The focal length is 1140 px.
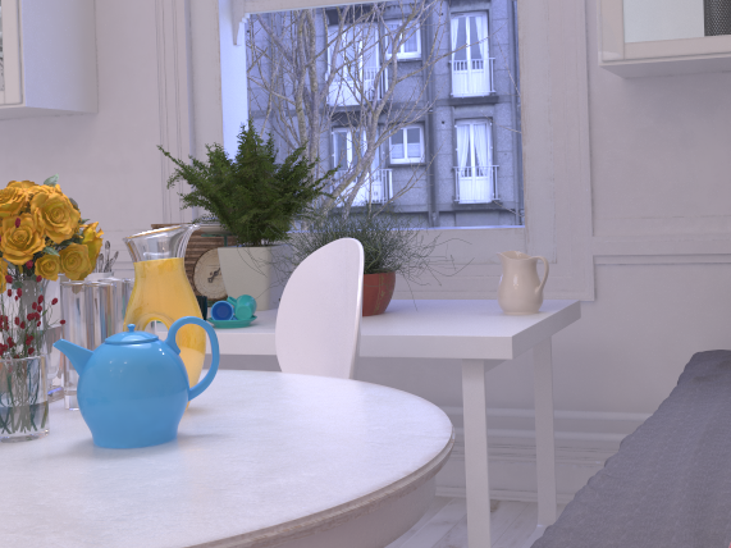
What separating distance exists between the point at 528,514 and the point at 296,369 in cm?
119

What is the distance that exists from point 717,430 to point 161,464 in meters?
1.11

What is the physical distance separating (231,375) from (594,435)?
165cm

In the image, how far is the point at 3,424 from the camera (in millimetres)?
1483

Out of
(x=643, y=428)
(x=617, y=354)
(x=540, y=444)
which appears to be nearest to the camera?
(x=643, y=428)

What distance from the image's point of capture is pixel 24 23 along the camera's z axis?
3.56 meters

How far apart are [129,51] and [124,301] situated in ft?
7.59

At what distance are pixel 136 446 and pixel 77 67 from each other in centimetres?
264

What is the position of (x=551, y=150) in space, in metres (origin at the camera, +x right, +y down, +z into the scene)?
(0.56, -0.37, 3.38)

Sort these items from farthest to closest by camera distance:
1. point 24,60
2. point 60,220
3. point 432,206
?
point 432,206 → point 24,60 → point 60,220

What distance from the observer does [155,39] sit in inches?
149

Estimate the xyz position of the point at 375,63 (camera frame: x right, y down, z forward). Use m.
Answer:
(0.06, -1.32, 7.07)

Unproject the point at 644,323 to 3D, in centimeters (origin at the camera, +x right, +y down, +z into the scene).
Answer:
(81, 14, 328)

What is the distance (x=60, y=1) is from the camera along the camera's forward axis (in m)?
3.72

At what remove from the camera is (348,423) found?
1515 mm

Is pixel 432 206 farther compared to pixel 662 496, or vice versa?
pixel 432 206

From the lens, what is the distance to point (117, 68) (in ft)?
12.7

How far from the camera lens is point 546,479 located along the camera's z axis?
122 inches

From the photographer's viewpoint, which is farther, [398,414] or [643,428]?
[643,428]

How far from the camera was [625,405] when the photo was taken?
3.33m

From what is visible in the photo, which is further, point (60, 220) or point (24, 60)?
point (24, 60)

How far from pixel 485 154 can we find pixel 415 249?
340 centimetres

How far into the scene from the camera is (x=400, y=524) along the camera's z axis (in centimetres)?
127
